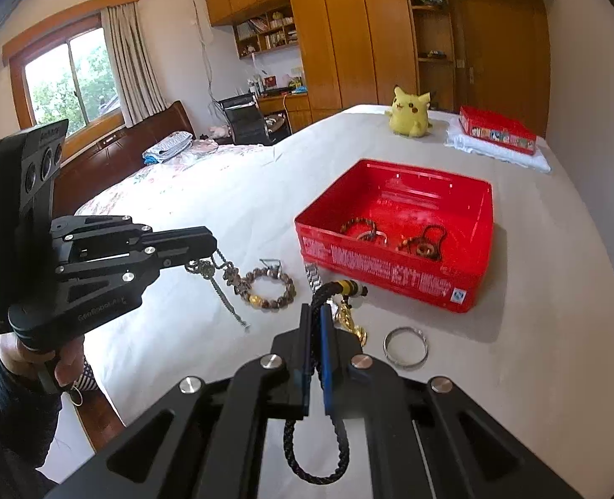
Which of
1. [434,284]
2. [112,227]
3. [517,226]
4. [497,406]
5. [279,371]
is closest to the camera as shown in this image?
[279,371]

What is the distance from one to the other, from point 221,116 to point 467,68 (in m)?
2.89

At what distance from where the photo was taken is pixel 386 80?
71.21 inches

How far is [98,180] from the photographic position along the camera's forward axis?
178.9 cm

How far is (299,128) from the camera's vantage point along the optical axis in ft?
8.65

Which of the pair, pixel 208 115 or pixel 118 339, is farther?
pixel 208 115

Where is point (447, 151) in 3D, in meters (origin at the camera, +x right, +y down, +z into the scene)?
(0.396, -0.280, 0.615)

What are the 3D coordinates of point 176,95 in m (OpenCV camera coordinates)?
(-1.478, -1.713, 2.238)

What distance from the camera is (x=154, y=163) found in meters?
1.98

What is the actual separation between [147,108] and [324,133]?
2.28 metres

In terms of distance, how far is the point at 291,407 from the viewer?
0.07 metres

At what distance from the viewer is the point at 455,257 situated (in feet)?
1.08

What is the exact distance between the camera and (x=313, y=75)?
6.957 feet

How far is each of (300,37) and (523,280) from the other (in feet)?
8.75

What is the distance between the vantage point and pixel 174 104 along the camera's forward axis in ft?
7.29

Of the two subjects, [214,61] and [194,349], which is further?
[214,61]

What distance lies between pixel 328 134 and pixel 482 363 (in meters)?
0.82
